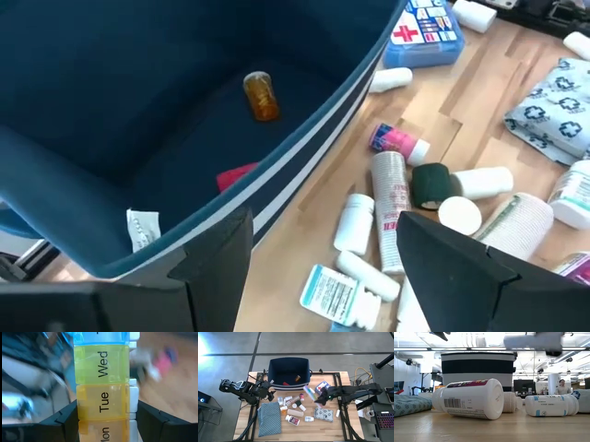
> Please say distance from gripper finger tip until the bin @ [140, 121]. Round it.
About 38 cm.
